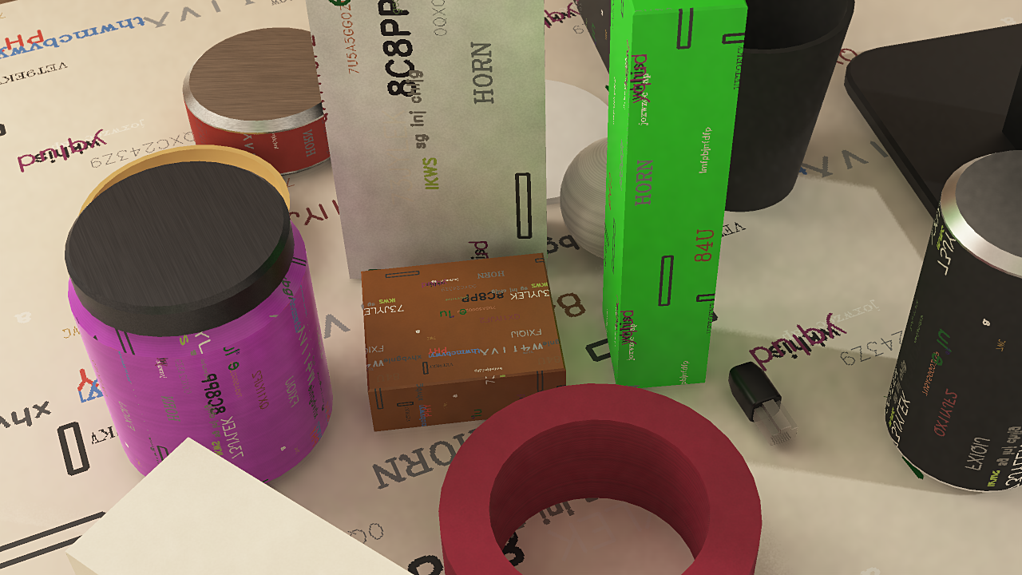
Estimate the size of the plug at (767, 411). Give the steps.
Physical size ≈ 3.7 cm
Edges: (736, 365), (786, 439)
Apparent size = √((786 − 736)² + (439 − 365)²) = 89 px
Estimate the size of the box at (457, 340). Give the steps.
Physical size ≈ 7.8 cm
Edges: (366, 351), (557, 330)
Apparent size = √((557 − 366)² + (351 − 330)²) = 192 px
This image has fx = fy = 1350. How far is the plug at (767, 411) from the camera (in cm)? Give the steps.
Depth = focal length × physical size / apparent size = 1350 × 3.7 / 89 = 56.1 cm
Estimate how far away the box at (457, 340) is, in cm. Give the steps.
Depth = focal length × physical size / apparent size = 1350 × 7.8 / 192 = 54.8 cm
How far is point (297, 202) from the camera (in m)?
0.652
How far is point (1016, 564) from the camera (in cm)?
49.9
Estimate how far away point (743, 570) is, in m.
0.445
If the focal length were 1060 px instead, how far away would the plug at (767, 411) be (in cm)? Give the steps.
Depth = focal length × physical size / apparent size = 1060 × 3.7 / 89 = 44.1 cm
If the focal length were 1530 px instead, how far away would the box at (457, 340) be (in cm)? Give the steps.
Depth = focal length × physical size / apparent size = 1530 × 7.8 / 192 = 62.2 cm
